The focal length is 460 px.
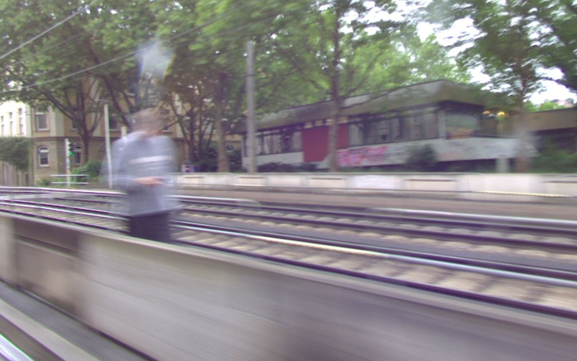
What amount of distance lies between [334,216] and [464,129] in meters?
20.3

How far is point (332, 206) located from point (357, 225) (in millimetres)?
3249

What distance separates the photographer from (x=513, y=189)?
1195 centimetres

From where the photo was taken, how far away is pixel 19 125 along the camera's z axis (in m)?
53.6

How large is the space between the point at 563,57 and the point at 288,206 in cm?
1671

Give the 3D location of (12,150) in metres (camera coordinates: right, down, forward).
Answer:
(-31.33, -3.41, 55.41)

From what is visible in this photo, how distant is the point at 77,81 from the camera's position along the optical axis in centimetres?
4453

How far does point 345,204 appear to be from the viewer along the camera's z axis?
43.4 ft

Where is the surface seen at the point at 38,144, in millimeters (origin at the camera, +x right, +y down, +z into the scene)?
(-26481, -3781, 51388)

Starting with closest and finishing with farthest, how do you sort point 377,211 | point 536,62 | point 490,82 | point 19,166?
point 377,211, point 536,62, point 490,82, point 19,166

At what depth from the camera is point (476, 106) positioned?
94.4 ft

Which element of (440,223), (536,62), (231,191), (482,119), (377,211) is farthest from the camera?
(482,119)

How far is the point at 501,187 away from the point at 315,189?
690 centimetres

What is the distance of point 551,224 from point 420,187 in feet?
17.1

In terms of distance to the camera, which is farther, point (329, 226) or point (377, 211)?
point (377, 211)

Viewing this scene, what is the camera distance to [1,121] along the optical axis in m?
58.7

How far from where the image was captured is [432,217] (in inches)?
407

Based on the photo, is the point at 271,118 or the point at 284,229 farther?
the point at 271,118

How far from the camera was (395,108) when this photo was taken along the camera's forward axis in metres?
29.0

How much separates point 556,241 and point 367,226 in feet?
12.4

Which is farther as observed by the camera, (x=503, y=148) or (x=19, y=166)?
(x=19, y=166)

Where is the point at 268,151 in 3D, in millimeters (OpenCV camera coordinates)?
(-1799, -2634, 43380)

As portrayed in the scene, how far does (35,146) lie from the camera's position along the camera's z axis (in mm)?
51433
